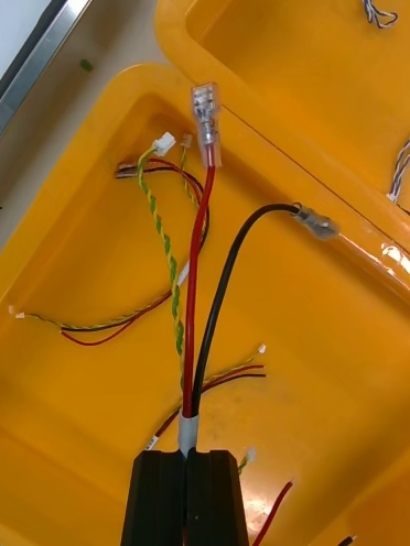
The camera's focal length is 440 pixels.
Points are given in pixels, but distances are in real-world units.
A straight line from the point at column 177, row 135 to the point at column 235, row 426 would be 219 millimetres long.
The range from the camera to the point at column 177, row 135 is 275 millimetres.
From the viewpoint of this photo, the point at column 6, row 194 is 288 millimetres away.
